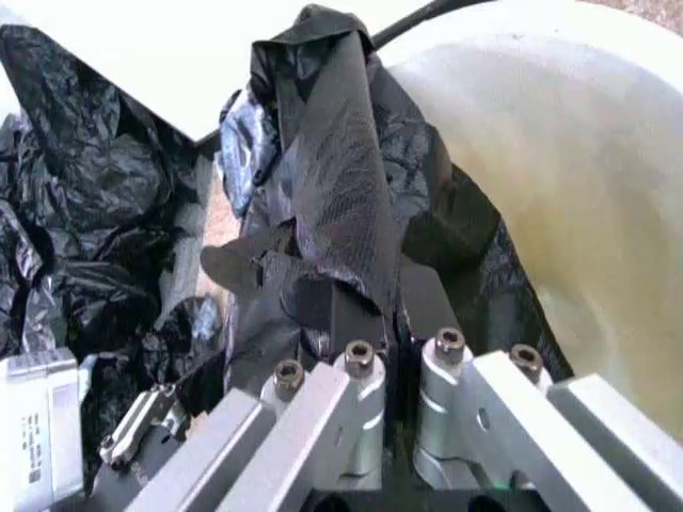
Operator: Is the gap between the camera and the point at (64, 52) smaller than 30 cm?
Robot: No
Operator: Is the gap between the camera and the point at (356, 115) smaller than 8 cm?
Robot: No
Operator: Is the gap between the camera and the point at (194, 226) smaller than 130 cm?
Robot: Yes
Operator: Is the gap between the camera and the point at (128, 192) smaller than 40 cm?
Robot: No
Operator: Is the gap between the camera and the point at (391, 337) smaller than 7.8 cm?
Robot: No
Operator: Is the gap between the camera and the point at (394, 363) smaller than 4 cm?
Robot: No
